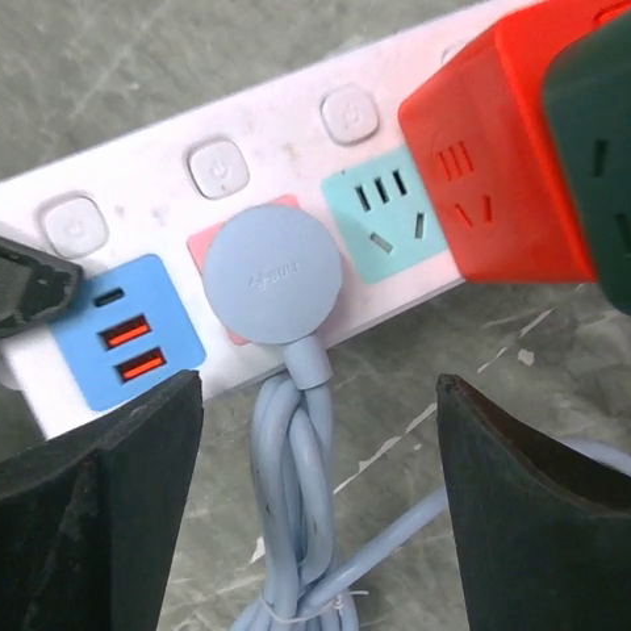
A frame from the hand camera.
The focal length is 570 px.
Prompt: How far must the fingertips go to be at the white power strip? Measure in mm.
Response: 74

